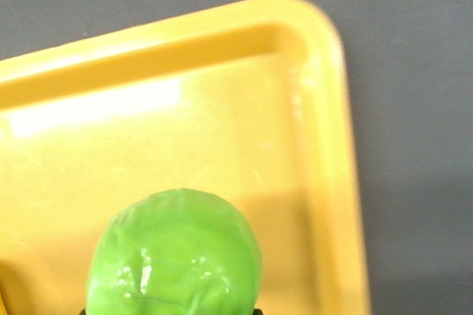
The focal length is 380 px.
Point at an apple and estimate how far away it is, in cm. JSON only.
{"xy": [174, 285], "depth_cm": 12.2}
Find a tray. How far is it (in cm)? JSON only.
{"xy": [118, 120], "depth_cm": 25.3}
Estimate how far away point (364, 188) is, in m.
0.228
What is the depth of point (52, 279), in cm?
28.2
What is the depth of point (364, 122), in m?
0.223
